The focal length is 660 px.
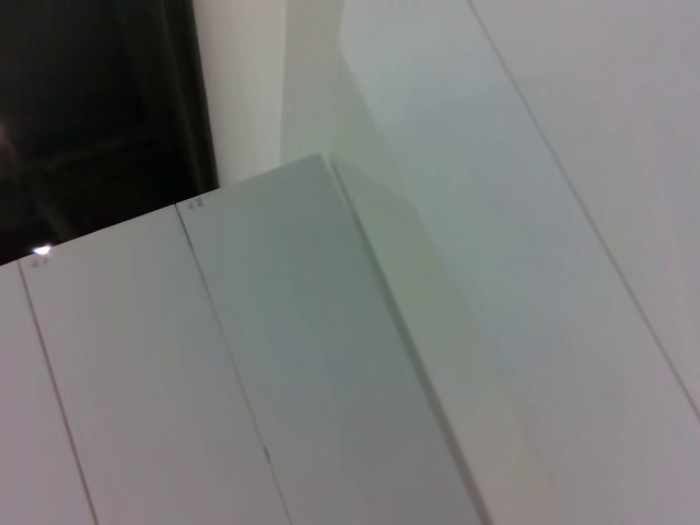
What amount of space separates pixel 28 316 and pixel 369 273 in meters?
0.775

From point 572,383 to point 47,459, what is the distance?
115.0 cm

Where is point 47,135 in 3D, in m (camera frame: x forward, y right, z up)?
(4.167, -1.931, 0.810)

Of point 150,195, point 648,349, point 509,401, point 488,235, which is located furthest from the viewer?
point 150,195

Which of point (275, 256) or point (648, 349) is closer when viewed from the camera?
point (648, 349)

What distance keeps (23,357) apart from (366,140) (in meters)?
0.903

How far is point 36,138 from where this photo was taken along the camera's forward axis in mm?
4175

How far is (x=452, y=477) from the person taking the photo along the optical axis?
1.420 metres

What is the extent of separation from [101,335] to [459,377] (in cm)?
80.9

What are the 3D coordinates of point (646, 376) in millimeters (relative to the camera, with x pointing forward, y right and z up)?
(681, 295, -114)

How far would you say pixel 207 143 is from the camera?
11.498 feet

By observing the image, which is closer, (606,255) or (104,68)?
(606,255)

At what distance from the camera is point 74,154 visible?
435.3 centimetres

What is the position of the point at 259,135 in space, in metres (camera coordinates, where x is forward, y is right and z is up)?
(2.251, -0.332, 0.441)

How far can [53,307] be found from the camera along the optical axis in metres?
1.517

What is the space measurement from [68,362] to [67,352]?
22mm

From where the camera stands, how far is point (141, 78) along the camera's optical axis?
386.4 cm

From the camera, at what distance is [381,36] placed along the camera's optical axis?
987mm

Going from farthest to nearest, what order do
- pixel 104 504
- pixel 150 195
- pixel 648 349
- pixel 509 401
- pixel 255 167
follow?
pixel 150 195 > pixel 255 167 > pixel 104 504 > pixel 509 401 > pixel 648 349

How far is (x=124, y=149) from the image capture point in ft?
14.400

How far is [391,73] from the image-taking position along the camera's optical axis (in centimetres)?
99.5

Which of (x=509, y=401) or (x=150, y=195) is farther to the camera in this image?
(x=150, y=195)

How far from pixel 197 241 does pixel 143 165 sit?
10.556 feet
